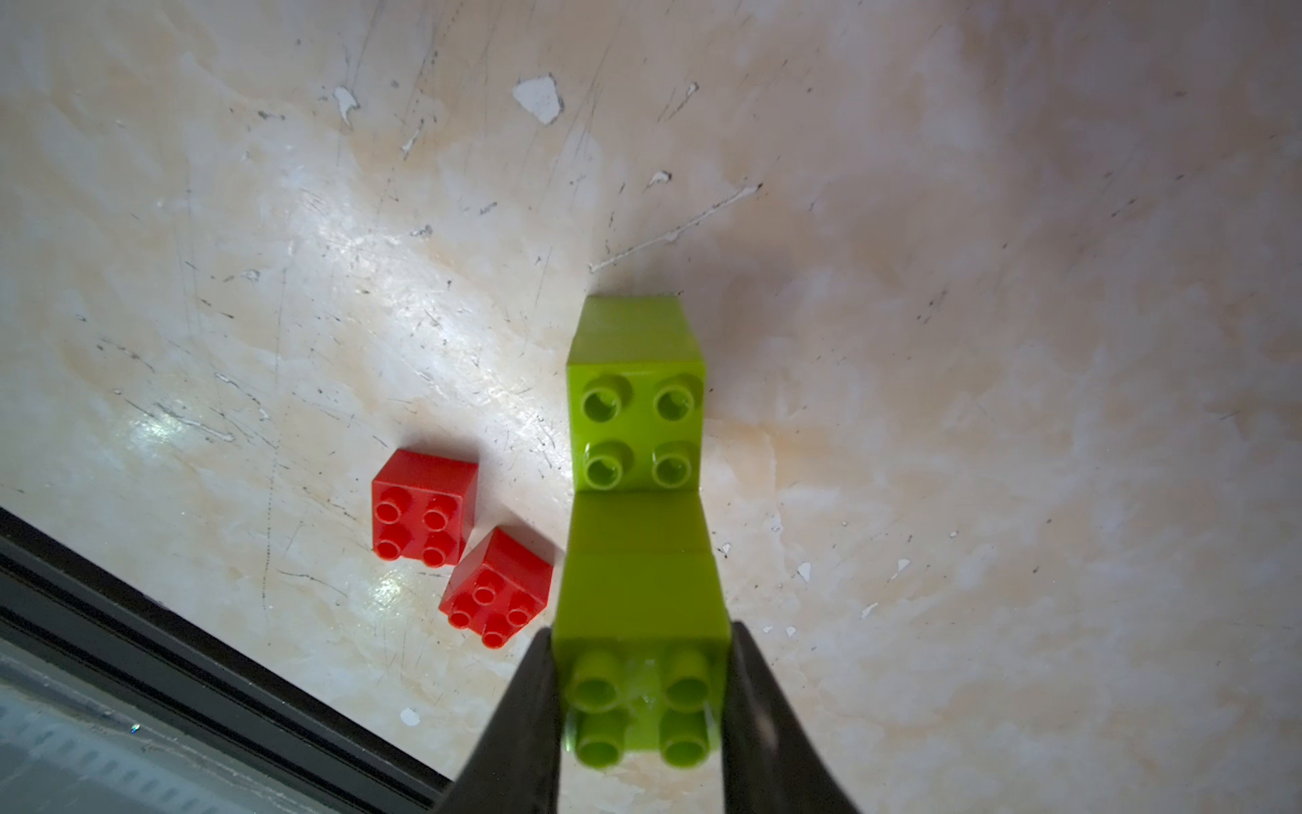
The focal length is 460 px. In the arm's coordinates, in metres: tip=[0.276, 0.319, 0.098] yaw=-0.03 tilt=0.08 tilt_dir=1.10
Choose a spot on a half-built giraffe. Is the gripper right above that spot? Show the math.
Half-built giraffe: at (637, 423)
Going straight down, the gripper lands at: (638, 651)
Error right in the image ≈ 0.001 m
Error up in the image ≈ 0.037 m
Image right, in the arm's axes = (cos(yaw), sin(yaw)) = (cos(-0.03), sin(-0.03)) = (1.000, -0.030)
Image up, in the arm's axes = (-sin(yaw), cos(yaw)) = (0.030, 1.000)
Move = error right × image right + error up × image up = 0.001 × (1.000, -0.030) + 0.037 × (0.030, 1.000) = (0.002, 0.037) m
Target = tip + move = (0.276, 0.319) + (0.002, 0.037) = (0.278, 0.356) m
Distance to move = √(0.002² + 0.037²) = 0.037 m
Lined up (within 0.02 m)? 0.037 ≥ 0.02, so no
